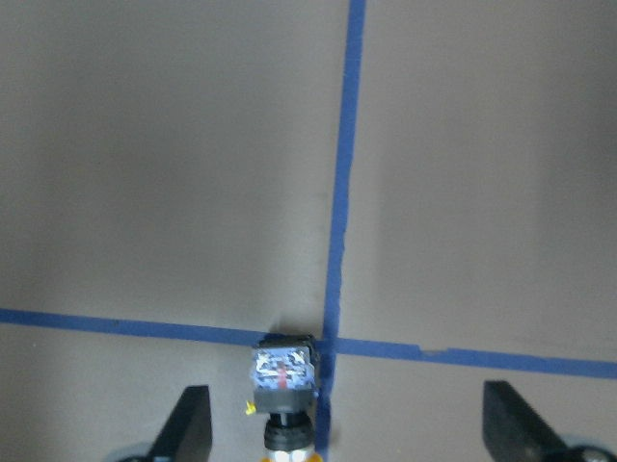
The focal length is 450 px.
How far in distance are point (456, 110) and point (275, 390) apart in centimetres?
18.8

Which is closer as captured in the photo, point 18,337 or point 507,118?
point 507,118

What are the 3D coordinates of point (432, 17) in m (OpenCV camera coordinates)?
(0.070, -0.123, 0.256)

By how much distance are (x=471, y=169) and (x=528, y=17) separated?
9.0 centimetres

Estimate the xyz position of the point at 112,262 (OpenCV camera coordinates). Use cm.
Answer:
(-12.6, 1.9, 28.5)

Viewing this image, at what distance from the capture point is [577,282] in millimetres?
251

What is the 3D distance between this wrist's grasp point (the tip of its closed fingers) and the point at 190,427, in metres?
0.059

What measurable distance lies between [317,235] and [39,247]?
0.598 feet

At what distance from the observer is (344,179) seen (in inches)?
10.44

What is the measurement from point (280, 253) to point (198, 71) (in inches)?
4.81

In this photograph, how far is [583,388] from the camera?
0.253 metres

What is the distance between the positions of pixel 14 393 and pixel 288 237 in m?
0.212

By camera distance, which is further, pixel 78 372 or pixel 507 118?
pixel 78 372

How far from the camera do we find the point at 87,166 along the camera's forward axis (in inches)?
11.21

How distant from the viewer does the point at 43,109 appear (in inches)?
11.31

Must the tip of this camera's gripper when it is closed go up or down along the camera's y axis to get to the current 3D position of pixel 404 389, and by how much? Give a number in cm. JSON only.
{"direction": "down", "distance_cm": 3.5}

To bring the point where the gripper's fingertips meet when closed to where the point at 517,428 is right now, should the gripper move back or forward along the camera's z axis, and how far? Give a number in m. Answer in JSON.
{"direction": "back", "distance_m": 0.040}

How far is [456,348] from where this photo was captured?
0.261m

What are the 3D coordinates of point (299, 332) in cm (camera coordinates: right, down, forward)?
(-0.6, 6.1, 27.2)

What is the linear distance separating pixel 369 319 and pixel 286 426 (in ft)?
0.251

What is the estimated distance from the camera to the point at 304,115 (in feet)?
0.876

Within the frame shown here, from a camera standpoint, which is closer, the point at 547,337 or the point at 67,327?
the point at 547,337

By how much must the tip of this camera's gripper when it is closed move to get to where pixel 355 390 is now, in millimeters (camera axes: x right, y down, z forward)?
(15, 37, 108)

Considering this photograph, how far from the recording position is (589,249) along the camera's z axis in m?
0.250

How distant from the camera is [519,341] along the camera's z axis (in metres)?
0.256
